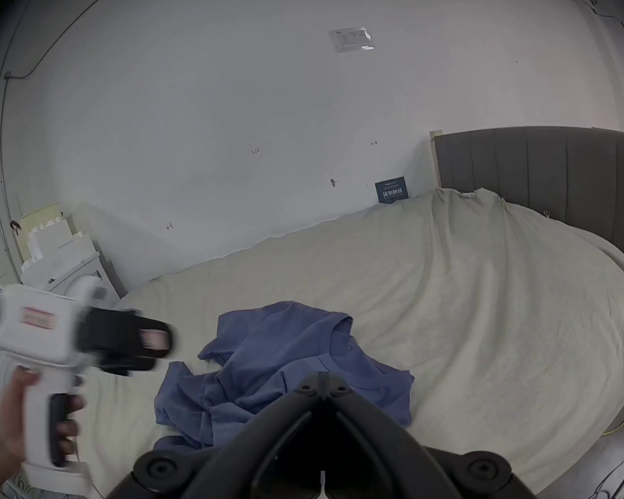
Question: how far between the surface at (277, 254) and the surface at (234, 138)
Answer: 70.4 cm

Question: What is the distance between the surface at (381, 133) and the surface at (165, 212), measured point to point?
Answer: 130.0 cm

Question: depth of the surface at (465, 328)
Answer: 30.2 cm

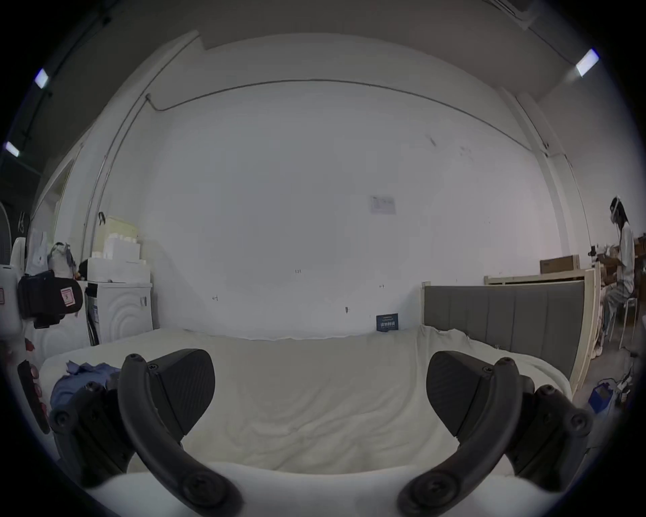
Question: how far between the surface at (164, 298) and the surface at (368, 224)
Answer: 180.2 cm

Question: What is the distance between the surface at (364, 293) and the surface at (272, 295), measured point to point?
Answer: 66.2 cm

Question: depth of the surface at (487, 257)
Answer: 147.3 cm

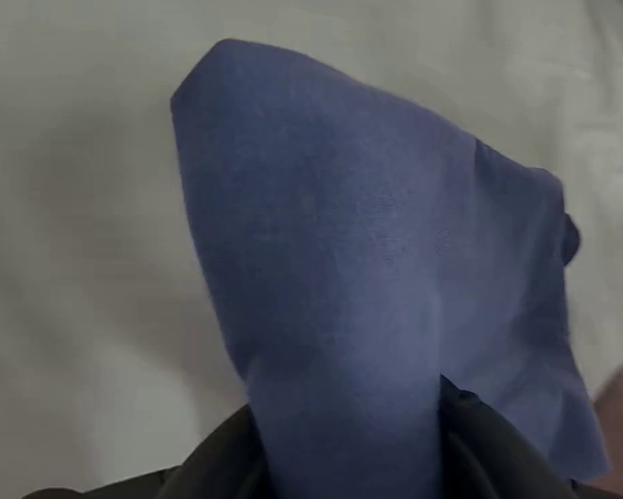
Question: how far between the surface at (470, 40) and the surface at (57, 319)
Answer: 33.8 cm

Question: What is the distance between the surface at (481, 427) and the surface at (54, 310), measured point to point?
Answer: 15.0 cm

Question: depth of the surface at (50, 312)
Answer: 13.1 cm

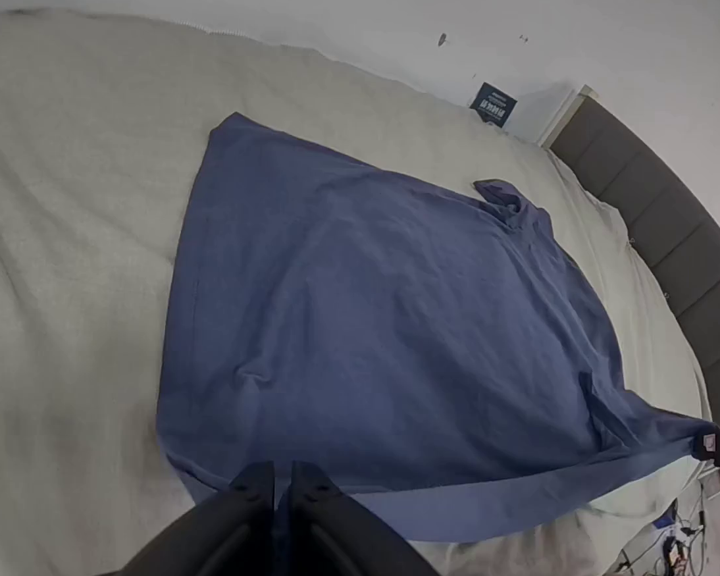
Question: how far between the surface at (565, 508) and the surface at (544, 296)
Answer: 35.2 cm

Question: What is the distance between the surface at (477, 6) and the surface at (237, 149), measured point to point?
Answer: 104.3 cm

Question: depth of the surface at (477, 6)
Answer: 92.2 cm

